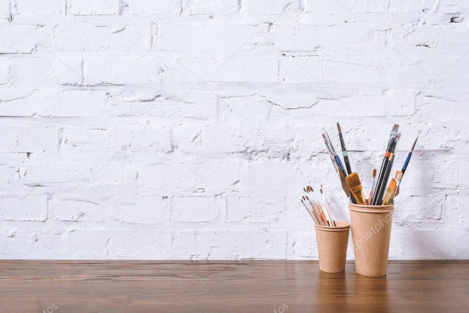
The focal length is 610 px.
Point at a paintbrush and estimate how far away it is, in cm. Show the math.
Position in the image: (344, 157)
Opposite edges: (337, 122), (355, 203)
Span in the image = √((355 − 337)² + (203 − 122)²) = 83 px
Actual span ≈ 16.7 cm
Depth = focal length × actual span / span in the image = 610 × 16.7 / 83 = 122.7 cm
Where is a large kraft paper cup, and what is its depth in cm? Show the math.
Position in the image: (371, 237)
Opposite edges: (370, 205), (371, 275)
Span in the image = √((371 − 370)² + (275 − 205)²) = 70 px
Actual span ≈ 13.6 cm
Depth = focal length × actual span / span in the image = 610 × 13.6 / 70 = 118.5 cm
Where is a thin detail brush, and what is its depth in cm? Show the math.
Position in the image: (327, 208)
Opposite edges: (321, 185), (334, 226)
Span in the image = √((334 − 321)² + (226 − 185)²) = 43 px
Actual span ≈ 8.8 cm
Depth = focal length × actual span / span in the image = 610 × 8.8 / 43 = 124.8 cm
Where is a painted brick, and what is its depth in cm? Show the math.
Position in the image: (207, 36)
Opposite edges: (158, 37), (266, 34)
Span in the image = √((266 − 158)² + (37 − 34)²) = 108 px
Actual span ≈ 22.8 cm
Depth = focal length × actual span / span in the image = 610 × 22.8 / 108 = 128.8 cm
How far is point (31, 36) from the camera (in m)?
1.305
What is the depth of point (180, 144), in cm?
130.4
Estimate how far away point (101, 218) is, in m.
1.307
